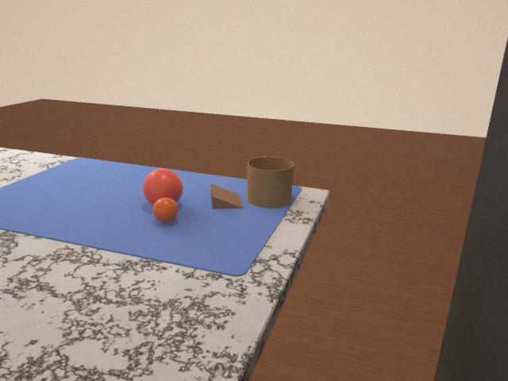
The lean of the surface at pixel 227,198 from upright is 67°.
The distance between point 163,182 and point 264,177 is 6.6 inches.
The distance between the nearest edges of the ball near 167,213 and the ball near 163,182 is 0.5 inches.
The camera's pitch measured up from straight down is 69°.
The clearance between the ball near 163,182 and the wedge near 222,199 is 1.9 inches.
